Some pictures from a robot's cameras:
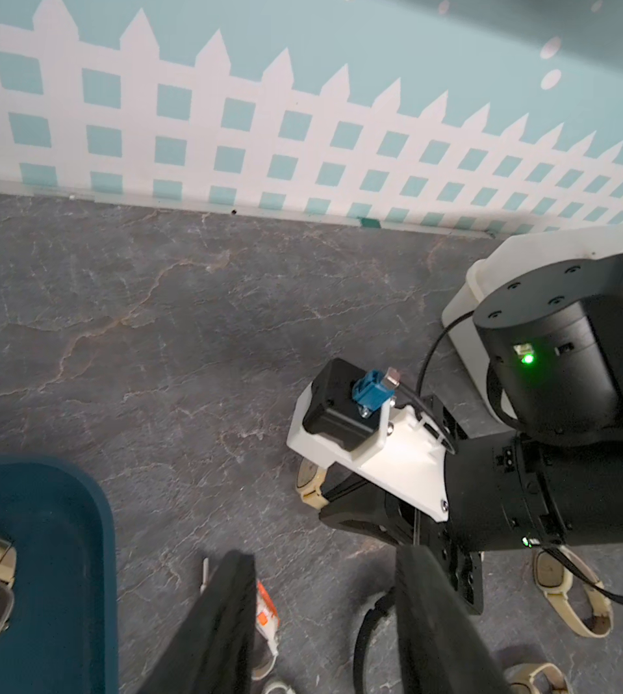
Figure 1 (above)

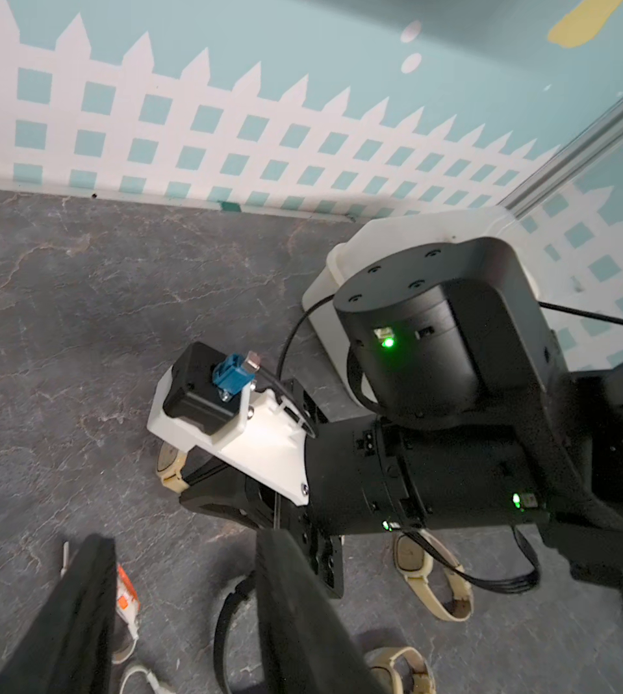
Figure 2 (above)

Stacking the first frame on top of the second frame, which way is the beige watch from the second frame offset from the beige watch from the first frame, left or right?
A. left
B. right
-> A
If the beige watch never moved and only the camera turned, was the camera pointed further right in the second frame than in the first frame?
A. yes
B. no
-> A
